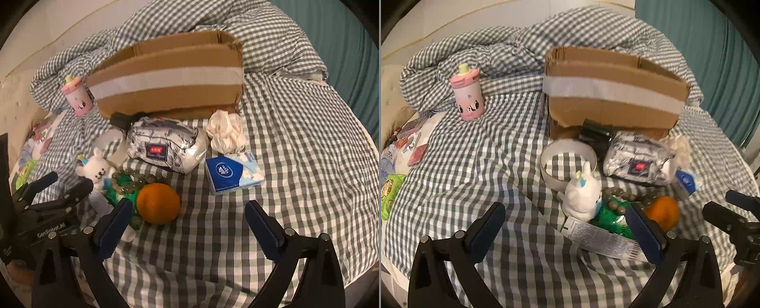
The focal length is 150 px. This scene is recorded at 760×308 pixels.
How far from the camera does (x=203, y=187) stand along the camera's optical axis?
0.203m

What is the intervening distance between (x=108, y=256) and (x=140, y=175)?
0.542 ft

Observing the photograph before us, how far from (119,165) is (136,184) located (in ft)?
0.237

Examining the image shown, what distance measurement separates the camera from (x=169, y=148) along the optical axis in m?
0.216

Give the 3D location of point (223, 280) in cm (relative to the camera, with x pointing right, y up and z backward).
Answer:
(4.0, -13.9, -12.2)

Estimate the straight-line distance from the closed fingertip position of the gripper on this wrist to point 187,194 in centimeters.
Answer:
7.2

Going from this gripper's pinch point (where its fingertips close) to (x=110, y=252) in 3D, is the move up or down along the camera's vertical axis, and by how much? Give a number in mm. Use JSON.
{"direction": "down", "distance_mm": 19}

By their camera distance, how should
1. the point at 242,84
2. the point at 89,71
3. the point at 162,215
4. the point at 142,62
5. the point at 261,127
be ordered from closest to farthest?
1. the point at 162,215
2. the point at 142,62
3. the point at 242,84
4. the point at 261,127
5. the point at 89,71

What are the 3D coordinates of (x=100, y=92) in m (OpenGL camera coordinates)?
(-0.164, 0.123, -0.216)

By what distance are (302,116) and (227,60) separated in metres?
0.228

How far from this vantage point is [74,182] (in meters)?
0.213

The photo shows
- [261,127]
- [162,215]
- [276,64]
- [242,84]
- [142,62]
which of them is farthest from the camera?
[276,64]

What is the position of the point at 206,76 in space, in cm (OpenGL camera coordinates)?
(2.8, 12.8, -20.1)

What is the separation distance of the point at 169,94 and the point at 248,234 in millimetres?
241

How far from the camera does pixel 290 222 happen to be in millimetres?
146

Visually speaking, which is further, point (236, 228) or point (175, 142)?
point (175, 142)

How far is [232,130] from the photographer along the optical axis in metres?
0.193

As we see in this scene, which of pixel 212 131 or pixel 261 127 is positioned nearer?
pixel 212 131

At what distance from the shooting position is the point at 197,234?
0.532ft

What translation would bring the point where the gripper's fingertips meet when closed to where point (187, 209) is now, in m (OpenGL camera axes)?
(-0.002, -0.029, -0.057)

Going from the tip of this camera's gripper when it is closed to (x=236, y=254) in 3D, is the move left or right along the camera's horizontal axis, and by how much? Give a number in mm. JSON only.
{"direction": "right", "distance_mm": 54}

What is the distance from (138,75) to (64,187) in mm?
248

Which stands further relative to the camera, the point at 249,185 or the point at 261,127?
the point at 261,127

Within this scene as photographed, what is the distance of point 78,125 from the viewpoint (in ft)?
1.144

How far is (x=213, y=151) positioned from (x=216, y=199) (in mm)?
81

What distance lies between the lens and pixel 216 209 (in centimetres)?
18.0

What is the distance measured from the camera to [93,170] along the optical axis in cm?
18.2
